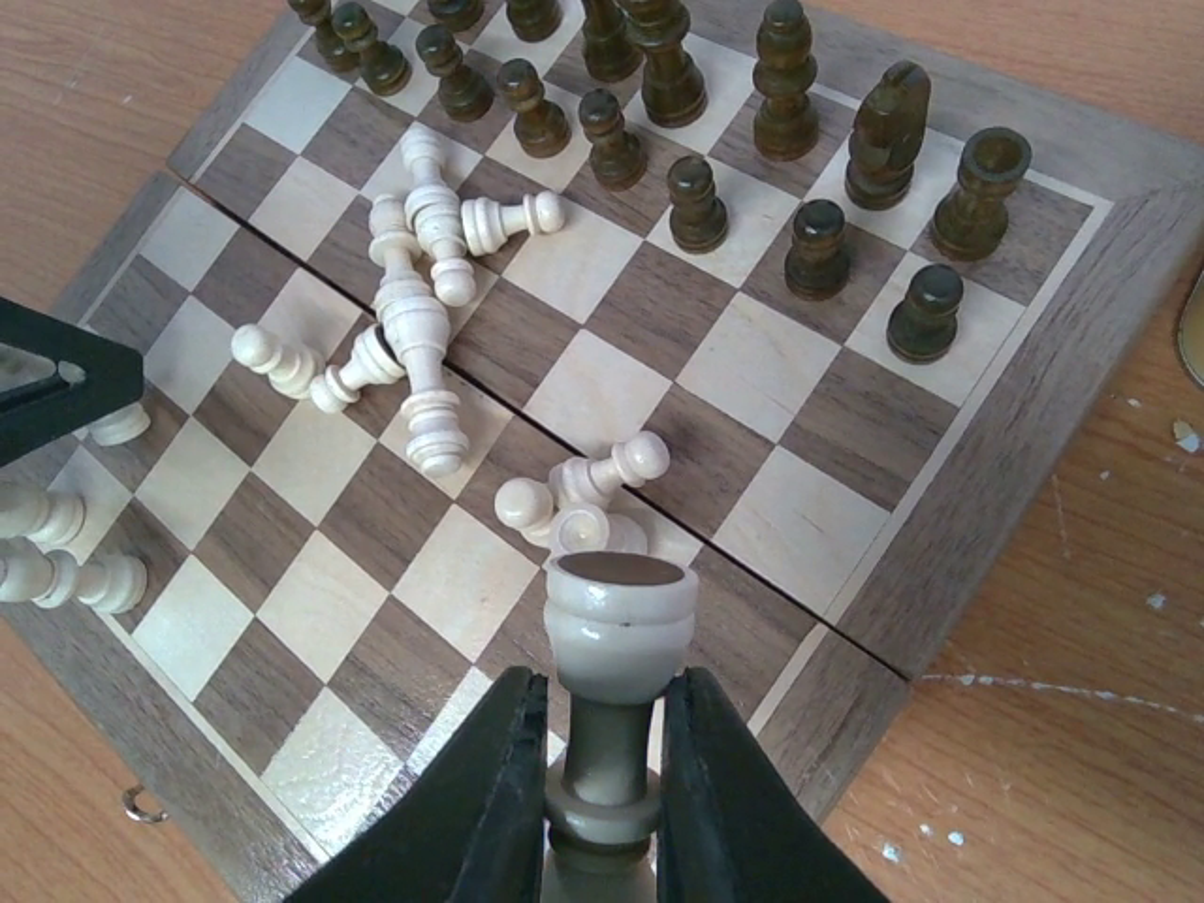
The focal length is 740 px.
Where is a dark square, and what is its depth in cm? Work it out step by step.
Pixel: (260, 691)
Opposite edges: (225, 739), (290, 651)
Apparent size = √((290 - 225)² + (739 - 651)²) = 109 px
Real size ≈ 2.9 cm
Depth = focal length × real size / apparent size = 740 × 2.9 / 109 = 19.7 cm
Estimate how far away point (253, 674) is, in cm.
20.0
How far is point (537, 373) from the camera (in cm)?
19.9
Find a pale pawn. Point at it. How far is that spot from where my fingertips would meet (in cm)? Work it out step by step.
Where the fingertips would meet: at (612, 699), depth ≈ 9.6 cm
Pale pawn: at (491, 221), depth ≈ 20.1 cm
Forward = object depth - fingertip depth = 20.1 - 9.6 = 10.5 cm
Right of the fingertips ≈ -3.1 cm
Down from the fingertips ≈ -9.5 cm
Total distance = √(forward² + right² + down²) = √(10.5² + (-3.1)² + (-9.5)²) = 14.5 cm
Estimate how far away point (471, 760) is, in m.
0.065
